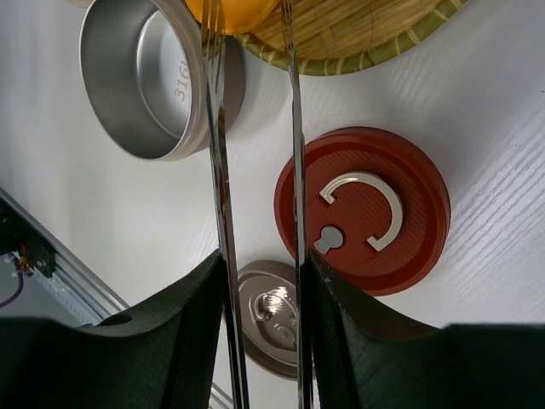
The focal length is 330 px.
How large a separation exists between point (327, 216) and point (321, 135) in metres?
0.055

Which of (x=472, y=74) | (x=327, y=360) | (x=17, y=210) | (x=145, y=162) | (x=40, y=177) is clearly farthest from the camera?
(x=17, y=210)

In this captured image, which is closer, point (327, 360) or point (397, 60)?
point (327, 360)

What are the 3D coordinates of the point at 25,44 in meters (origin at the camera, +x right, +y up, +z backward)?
(-0.269, 0.177, -0.360)

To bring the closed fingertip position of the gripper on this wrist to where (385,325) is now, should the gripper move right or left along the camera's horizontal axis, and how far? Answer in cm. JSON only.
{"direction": "right", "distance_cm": 2.7}

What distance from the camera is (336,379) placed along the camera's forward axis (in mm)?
75

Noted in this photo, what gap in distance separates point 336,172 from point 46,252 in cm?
49.8

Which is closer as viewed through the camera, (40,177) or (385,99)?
(385,99)

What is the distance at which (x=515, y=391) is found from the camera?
0.030 meters

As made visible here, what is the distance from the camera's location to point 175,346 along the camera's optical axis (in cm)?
6.4

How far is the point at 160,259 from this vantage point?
0.379m

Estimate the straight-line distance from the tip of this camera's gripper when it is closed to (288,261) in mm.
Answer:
136

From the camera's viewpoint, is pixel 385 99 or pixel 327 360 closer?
pixel 327 360

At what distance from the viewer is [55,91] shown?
0.363 meters

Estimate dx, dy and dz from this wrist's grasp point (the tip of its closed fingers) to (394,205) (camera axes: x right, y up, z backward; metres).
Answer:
(0.078, 0.021, -0.054)

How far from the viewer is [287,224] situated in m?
0.253

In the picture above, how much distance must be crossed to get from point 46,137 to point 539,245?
496mm

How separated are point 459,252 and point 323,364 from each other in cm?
15.7

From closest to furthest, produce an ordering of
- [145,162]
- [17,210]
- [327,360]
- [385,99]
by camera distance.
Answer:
1. [327,360]
2. [385,99]
3. [145,162]
4. [17,210]

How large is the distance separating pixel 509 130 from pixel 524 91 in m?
0.020

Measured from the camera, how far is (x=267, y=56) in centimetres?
20.2

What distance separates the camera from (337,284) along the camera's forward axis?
100 millimetres

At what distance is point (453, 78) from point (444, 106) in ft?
0.049

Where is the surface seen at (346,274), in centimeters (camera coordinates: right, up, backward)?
(5.4, -5.0, -24.5)

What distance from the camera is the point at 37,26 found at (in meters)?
0.338

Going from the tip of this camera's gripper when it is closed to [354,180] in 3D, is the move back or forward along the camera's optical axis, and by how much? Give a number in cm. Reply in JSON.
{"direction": "forward", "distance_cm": 6.2}

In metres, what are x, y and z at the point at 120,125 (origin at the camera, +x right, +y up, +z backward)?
(-0.121, 0.065, -0.263)
